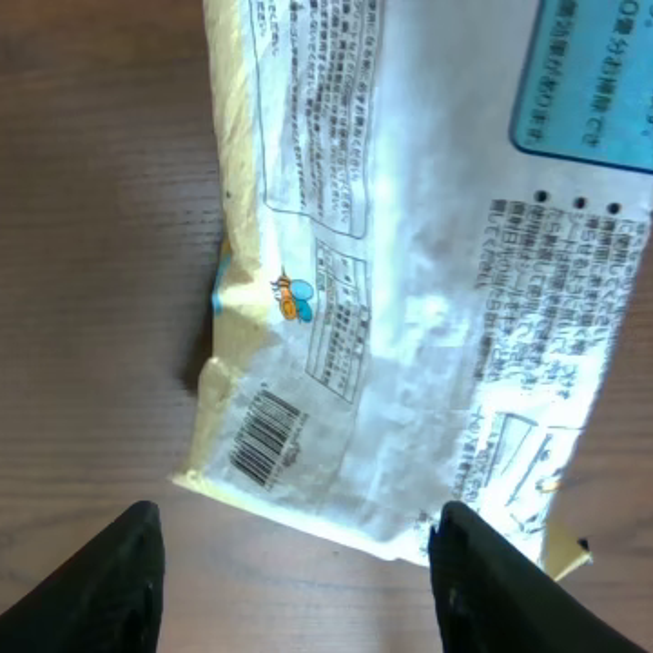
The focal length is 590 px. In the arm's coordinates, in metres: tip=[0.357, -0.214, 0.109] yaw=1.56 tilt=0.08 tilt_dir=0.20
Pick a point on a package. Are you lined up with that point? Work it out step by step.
Package: pixel (447, 129)
Spot straight below the gripper: (285, 300)
Gap right in the image ≈ 0.029 m
Gap up in the image ≈ 0.053 m
Image right, in the arm's axes = (cos(yaw), sin(yaw)) = (cos(1.56), sin(1.56)) = (0.011, 1.000)
Image up, in the arm's axes = (-sin(yaw), cos(yaw)) = (-1.000, 0.011)
Move = gap right * image right + gap up * image up = 0.029 * (0.011, 1.000) + 0.053 * (-1.000, 0.011) = (-0.053, 0.030) m
New position = tip + move = (0.357, -0.214) + (-0.053, 0.030) = (0.304, -0.184) m
Length of the move = sqrt((-0.053)^2 + 0.030^2) = 0.061 m
Lined up (within 0.02 m)? 0.061 >= 0.02, so no
